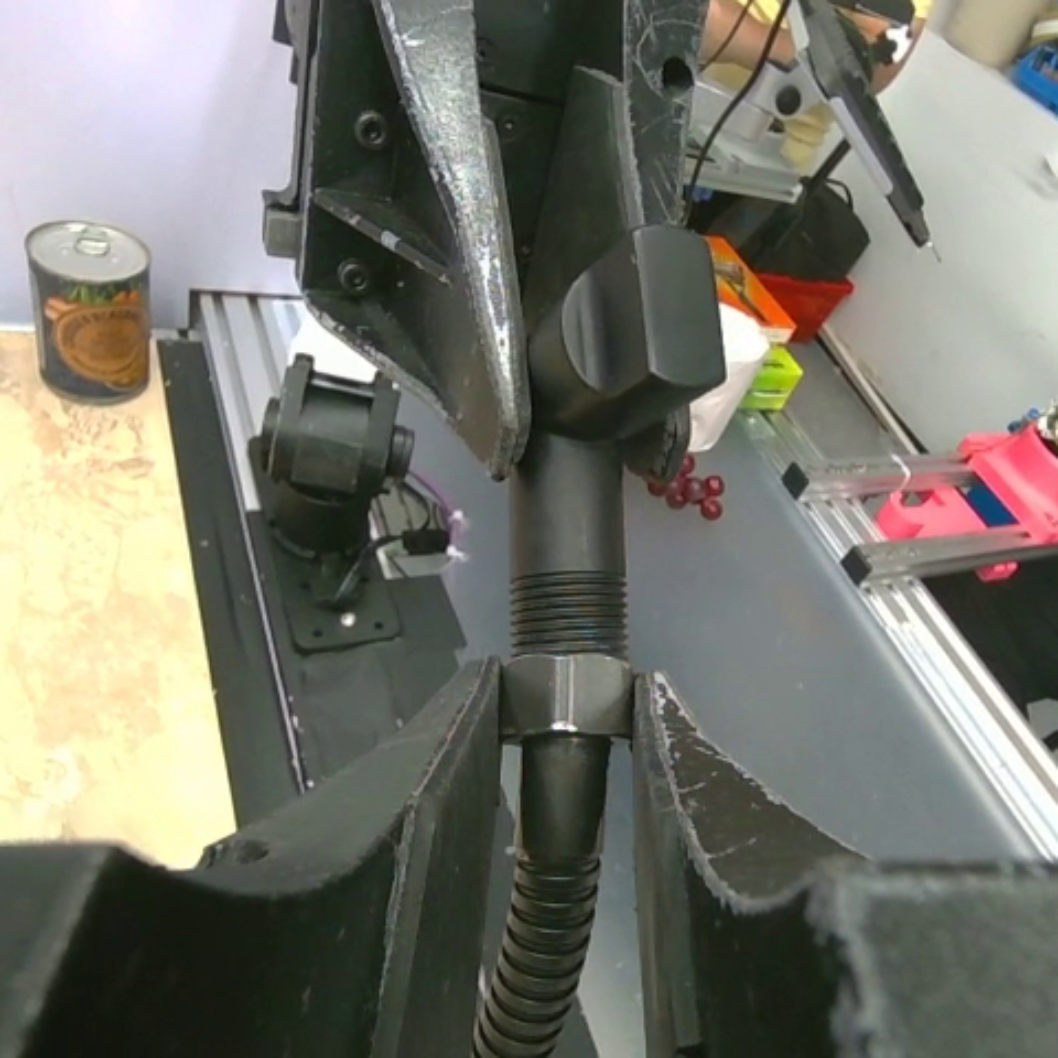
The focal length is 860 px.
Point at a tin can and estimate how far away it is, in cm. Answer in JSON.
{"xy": [84, 265], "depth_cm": 57.5}
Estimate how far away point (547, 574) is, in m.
0.135
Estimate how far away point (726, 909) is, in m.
0.041
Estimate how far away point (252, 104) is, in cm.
65.4
